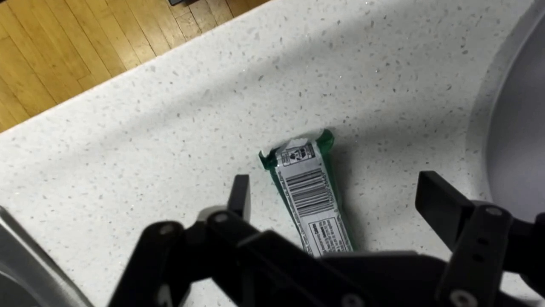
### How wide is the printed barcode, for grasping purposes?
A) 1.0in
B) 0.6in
A

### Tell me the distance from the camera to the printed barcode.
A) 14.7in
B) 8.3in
B

